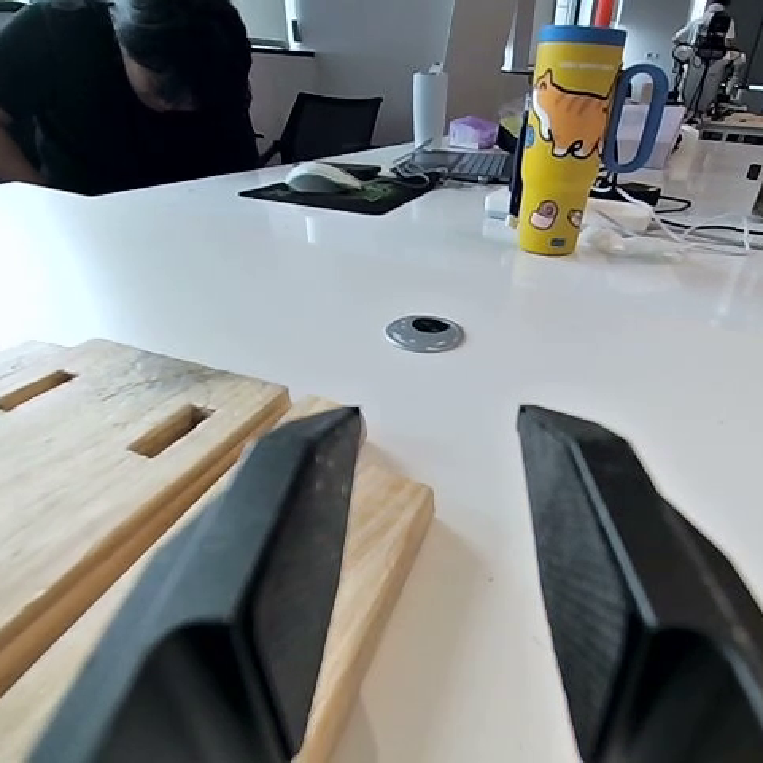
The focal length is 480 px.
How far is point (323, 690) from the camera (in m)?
0.126
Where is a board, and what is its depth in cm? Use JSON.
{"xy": [53, 472], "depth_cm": 17.5}
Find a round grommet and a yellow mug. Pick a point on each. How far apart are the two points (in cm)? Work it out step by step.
Round grommet: pixel (412, 333), depth ≈ 34.8 cm
Yellow mug: pixel (579, 86), depth ≈ 45.0 cm
Gap in the image plane ≈ 28.8 cm
Depth gap = 45.0 − 34.8 = 10.2 cm
Distance = √(gap in the image plane² + depth gap²) = √(28.8² + 10.2²) = 30.6 cm
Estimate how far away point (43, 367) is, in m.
0.236
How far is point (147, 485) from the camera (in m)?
0.174
